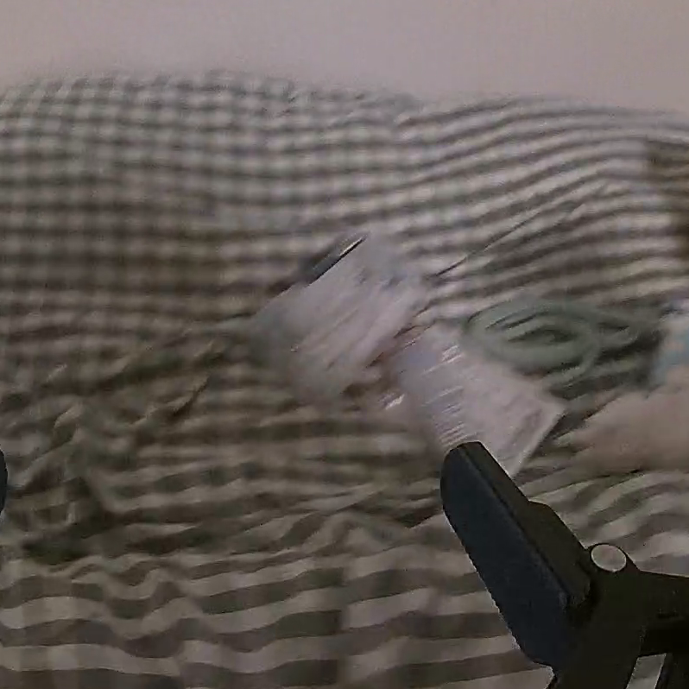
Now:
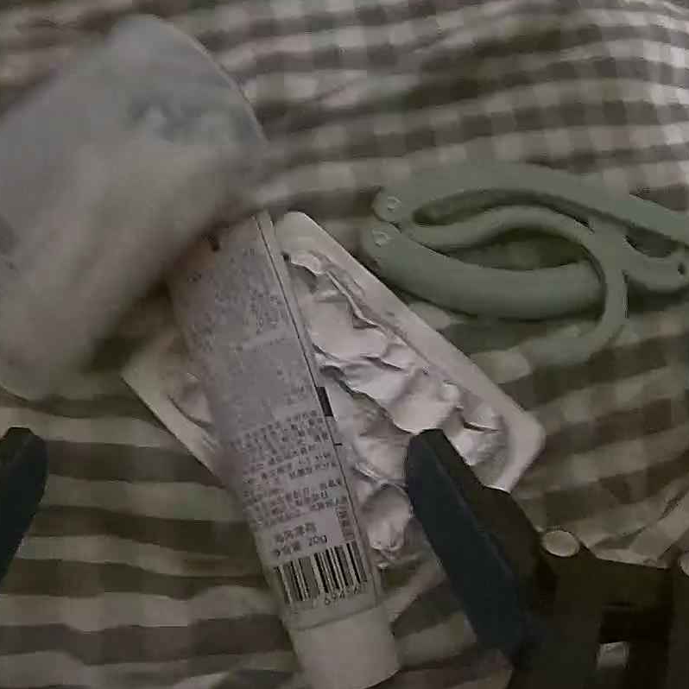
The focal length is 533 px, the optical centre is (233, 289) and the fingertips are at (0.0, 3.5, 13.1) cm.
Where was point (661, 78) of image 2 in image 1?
[628, 237]
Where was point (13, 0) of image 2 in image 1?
[281, 202]
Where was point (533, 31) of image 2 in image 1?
[551, 224]
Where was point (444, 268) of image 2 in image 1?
[506, 347]
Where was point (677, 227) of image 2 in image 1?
[628, 318]
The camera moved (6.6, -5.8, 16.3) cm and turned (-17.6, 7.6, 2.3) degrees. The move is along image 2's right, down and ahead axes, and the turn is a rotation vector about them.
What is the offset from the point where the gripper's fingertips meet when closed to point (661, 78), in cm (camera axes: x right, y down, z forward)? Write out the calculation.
Same point in image 1: (628, 237)
Lens distortion: too large to triangulate
Depth by eye: about 15.6 cm
Right of the camera: about 18.0 cm
Down from the camera: about -8.9 cm
From the fingertips = (right, down, depth) - fingertips = (18.0, -8.9, 15.6) - (0.0, 3.5, 13.1) = (18.0, -12.4, 2.5) cm
Would the fingertips close on that exact spot? no
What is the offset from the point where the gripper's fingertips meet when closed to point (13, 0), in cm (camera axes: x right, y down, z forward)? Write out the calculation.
Same point in image 1: (281, 202)
Lens distortion: too large to triangulate
Depth by eye: about 16.6 cm
Right of the camera: about -8.3 cm
Down from the camera: about -10.9 cm
From the fingertips = (right, down, depth) - fingertips = (-8.3, -10.9, 16.6) - (0.0, 3.5, 13.1) = (-8.3, -14.4, 3.5) cm
Would the fingertips close on that exact spot? no
